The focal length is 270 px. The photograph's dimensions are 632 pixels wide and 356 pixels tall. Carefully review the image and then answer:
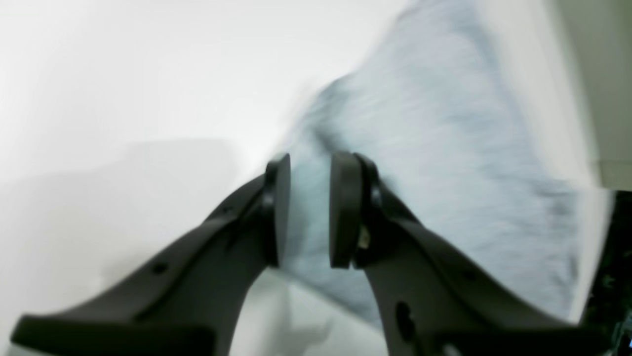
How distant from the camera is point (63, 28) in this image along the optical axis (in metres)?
0.14

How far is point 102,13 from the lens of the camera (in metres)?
0.15
